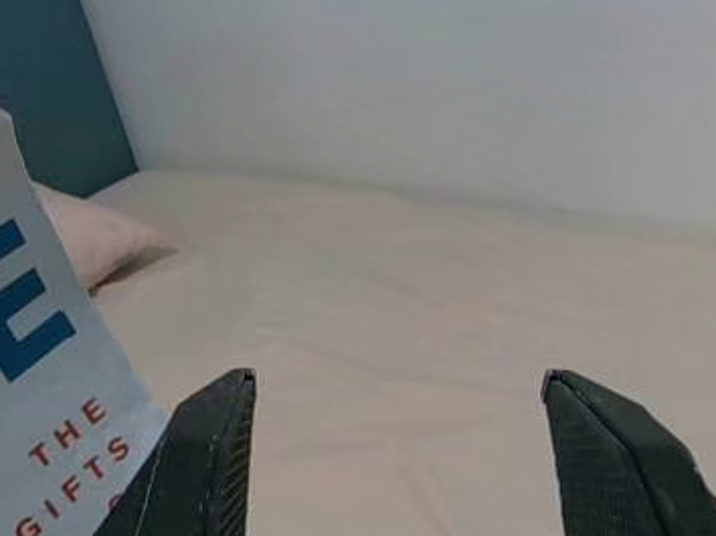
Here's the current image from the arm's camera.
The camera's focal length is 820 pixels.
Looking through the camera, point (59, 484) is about 0.229 m away.
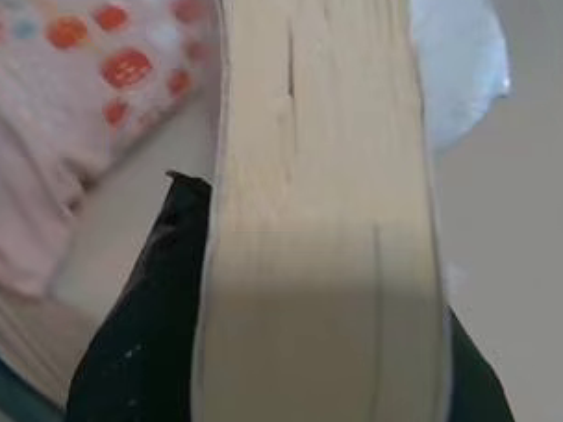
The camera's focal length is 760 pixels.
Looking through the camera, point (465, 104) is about 0.111 m away.
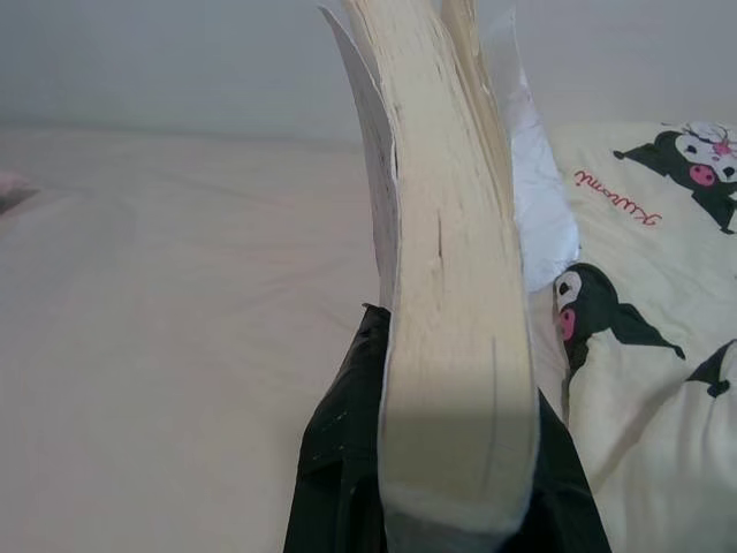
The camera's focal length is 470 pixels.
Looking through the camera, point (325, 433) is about 0.068 m away.
